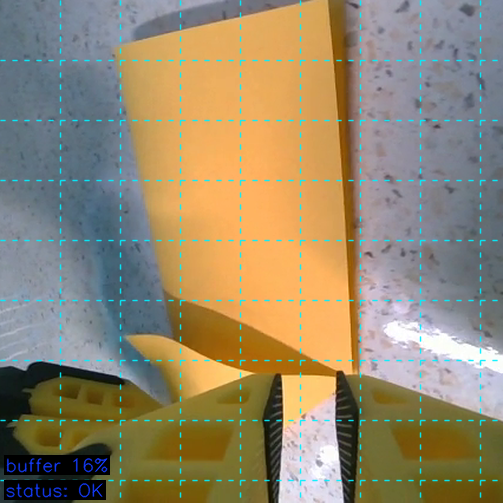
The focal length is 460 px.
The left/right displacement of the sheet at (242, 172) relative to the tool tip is 2 cm left.
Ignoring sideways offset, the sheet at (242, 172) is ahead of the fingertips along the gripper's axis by 6 cm.
